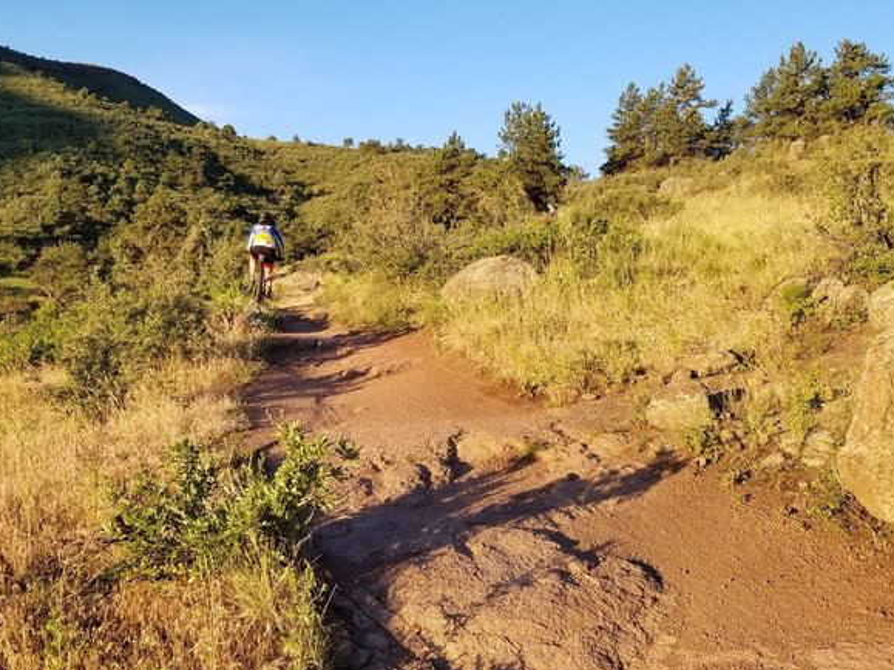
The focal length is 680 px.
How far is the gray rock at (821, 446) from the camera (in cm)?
400.0
